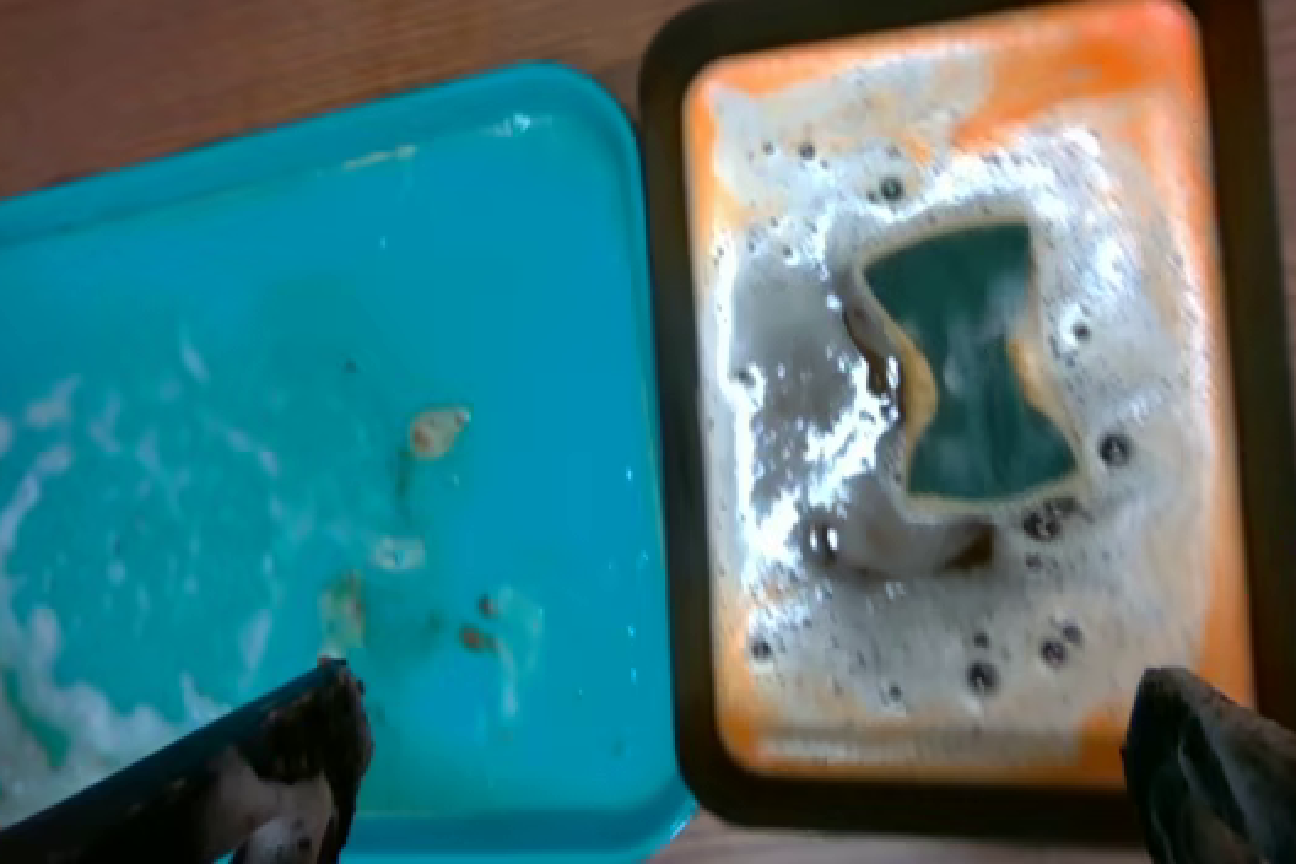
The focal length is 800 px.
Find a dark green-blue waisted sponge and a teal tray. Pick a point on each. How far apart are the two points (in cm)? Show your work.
Dark green-blue waisted sponge: pixel (970, 376), depth ≈ 24.6 cm
Teal tray: pixel (212, 303), depth ≈ 35.3 cm
Difference across the image ≈ 31.0 cm
Depth difference = 35.3 - 24.6 = 10.7 cm
Straight-line distance = √(difference across the image² + depth difference²) = √(31.0² + 10.7²) = 32.8 cm
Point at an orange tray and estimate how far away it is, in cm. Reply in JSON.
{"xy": [1203, 597], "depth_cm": 24.8}
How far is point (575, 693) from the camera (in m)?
0.31
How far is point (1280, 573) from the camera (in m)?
0.24
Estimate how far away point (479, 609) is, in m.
0.32
